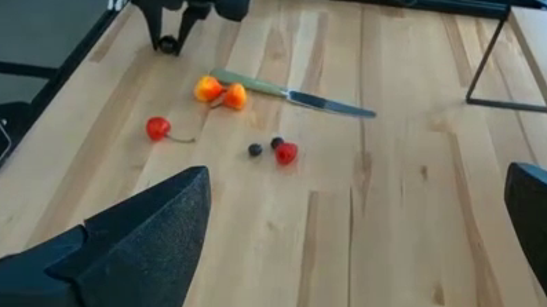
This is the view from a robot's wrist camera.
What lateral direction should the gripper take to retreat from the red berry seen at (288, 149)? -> right
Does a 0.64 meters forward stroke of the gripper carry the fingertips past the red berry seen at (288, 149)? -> yes
